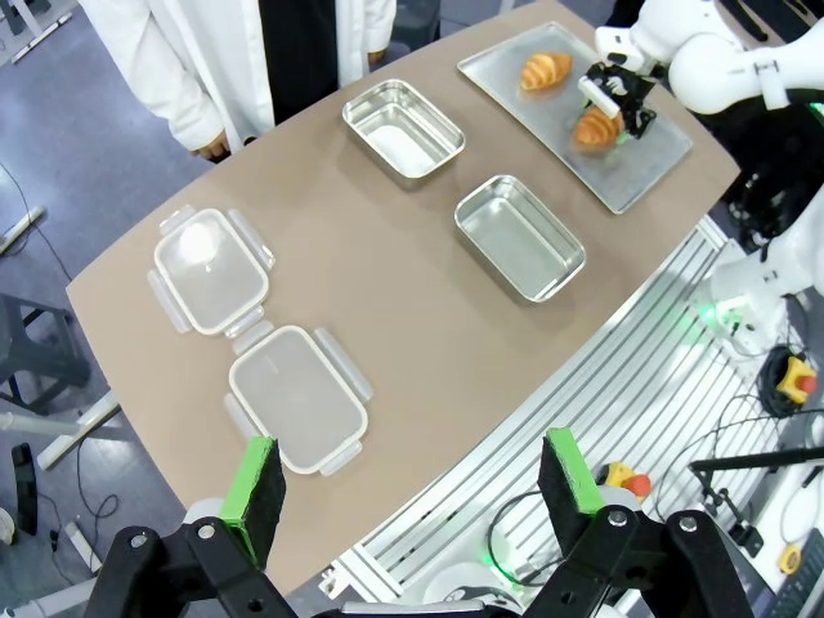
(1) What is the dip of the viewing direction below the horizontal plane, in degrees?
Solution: 73 degrees
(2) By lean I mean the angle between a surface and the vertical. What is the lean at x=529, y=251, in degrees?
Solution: 87 degrees
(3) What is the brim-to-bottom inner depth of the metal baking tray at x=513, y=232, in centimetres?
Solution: 5cm
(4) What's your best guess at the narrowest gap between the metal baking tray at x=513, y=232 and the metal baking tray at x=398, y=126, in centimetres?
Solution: 6cm
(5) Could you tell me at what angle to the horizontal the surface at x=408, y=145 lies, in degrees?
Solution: 1 degree
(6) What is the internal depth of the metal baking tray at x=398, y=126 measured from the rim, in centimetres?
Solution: 5cm
